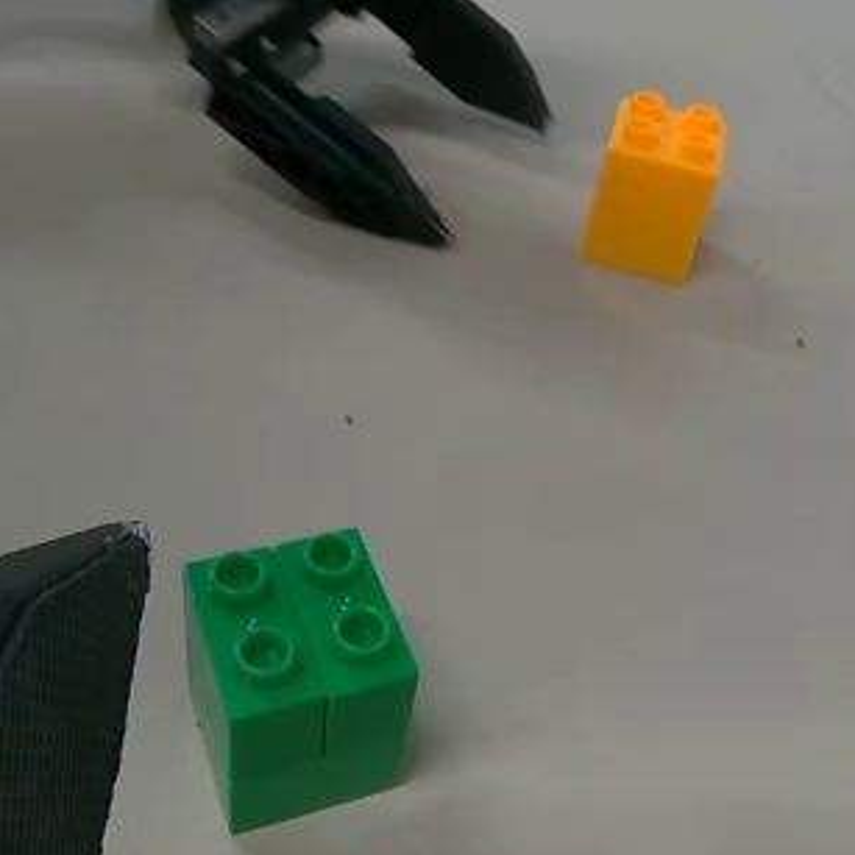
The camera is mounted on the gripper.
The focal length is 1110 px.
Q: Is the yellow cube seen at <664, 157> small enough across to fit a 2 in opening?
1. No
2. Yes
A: 2
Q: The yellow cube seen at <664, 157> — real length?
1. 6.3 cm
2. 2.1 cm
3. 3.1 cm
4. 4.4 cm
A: 4
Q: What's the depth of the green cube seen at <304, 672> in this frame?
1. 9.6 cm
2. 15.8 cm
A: 2
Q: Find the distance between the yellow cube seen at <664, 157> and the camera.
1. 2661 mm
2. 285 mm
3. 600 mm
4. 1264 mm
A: 2
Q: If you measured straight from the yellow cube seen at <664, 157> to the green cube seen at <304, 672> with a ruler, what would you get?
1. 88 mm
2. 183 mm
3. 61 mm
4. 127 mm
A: 2
